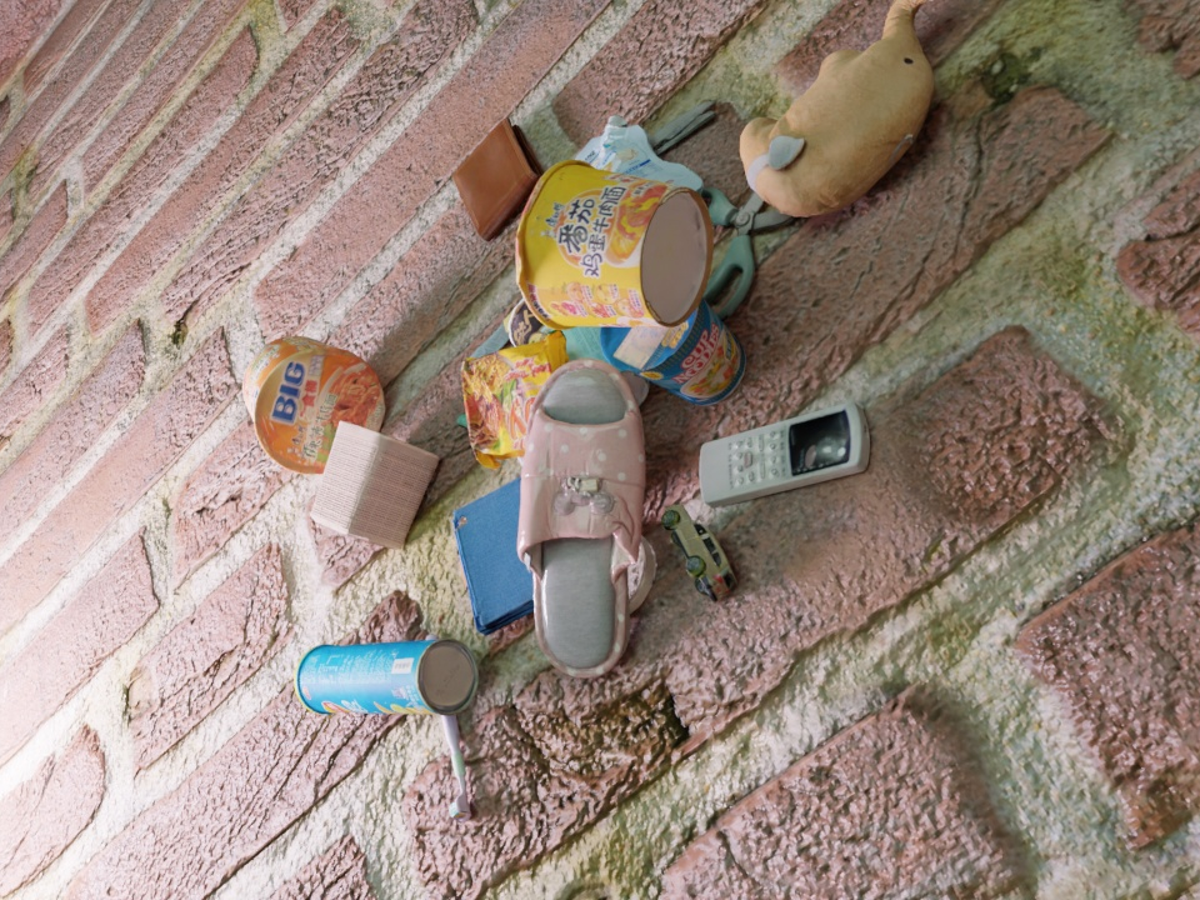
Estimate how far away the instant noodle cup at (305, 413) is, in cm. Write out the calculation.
Opposite edges: (243, 399), (384, 399)
Real size across the line of sight ≈ 16.3 cm
Apparent size = 384 - 243 = 141 px
Focal length ≈ 1150 px
Distance from the camera = focal length · real size / apparent size = 1150 · 16.3 / 141 = 132.9 cm
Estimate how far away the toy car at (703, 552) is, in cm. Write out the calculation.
Opposite edges: (675, 504), (723, 598)
Real size across the line of sight ≈ 8.7 cm
Apparent size = √((723 - 675)² + (598 - 504)²) = 106 px
Distance from the camera = focal length · real size / apparent size = 1150 · 8.7 / 106 = 94.4 cm
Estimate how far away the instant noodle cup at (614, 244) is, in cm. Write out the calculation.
Opposite edges: (515, 244), (713, 244)
Real size across the line of sight ≈ 15.7 cm
Apparent size = 713 - 515 = 198 px
Distance from the camera = focal length · real size / apparent size = 1150 · 15.7 / 198 = 91.2 cm
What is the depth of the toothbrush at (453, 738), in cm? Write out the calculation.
Opposite edges: (451, 642), (450, 815)
Real size across the line of sight ≈ 16.2 cm
Apparent size = √((451 - 450)² + (815 - 642)²) = 173 px
Distance from the camera = focal length · real size / apparent size = 1150 · 16.2 / 173 = 107.7 cm
